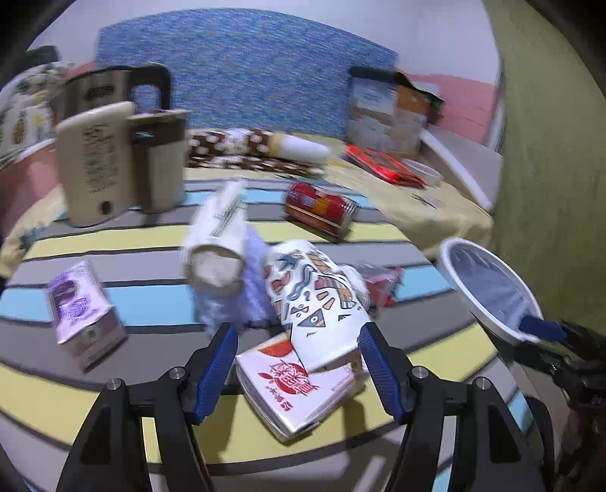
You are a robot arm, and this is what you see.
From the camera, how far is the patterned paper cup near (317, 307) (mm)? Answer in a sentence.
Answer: I'd estimate 128 mm.
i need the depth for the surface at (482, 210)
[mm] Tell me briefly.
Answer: Around 847 mm.
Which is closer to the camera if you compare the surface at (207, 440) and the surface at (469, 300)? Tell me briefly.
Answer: Looks like the surface at (207, 440).
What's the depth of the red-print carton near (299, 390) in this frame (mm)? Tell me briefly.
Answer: 103 mm.
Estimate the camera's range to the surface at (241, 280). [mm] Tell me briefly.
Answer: 136 mm from the camera.
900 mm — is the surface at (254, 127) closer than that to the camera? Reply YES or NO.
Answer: NO
